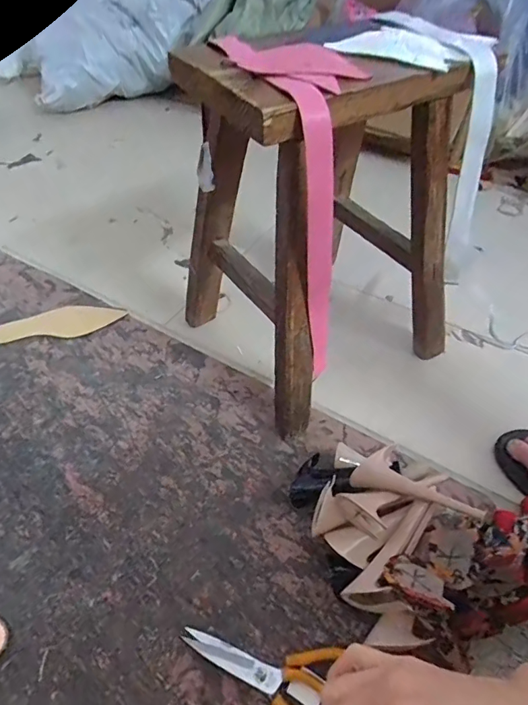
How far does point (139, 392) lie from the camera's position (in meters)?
0.722

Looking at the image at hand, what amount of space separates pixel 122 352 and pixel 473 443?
1.879ft

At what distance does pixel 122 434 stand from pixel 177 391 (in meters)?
0.105

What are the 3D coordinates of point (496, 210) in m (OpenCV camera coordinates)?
(0.570, -0.348, 1.128)

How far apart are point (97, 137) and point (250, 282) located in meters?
0.994

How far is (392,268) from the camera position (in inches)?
31.34

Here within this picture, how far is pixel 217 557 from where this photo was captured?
1.815 ft

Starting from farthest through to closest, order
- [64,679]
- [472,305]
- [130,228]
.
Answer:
[130,228] → [472,305] → [64,679]

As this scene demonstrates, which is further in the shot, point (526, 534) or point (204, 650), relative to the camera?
point (526, 534)

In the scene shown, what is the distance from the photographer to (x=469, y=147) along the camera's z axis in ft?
1.748

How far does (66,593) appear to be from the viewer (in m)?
0.527

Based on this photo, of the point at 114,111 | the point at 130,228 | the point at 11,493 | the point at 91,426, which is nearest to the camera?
the point at 11,493

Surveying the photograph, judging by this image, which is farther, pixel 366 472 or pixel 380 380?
pixel 380 380

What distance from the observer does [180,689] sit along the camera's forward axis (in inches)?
18.47

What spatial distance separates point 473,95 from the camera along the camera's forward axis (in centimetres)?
49.7

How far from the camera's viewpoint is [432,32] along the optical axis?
0.520 metres

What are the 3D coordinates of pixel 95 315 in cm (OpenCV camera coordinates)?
(-30.4, -6.7, 82.9)

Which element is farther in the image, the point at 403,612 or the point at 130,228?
the point at 130,228

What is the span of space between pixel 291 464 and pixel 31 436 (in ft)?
1.232

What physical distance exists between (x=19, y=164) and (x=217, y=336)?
885 millimetres

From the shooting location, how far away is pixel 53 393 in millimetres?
719

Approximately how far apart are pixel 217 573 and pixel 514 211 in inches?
41.32

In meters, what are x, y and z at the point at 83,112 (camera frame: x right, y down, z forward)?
(-0.576, -0.765, 1.465)
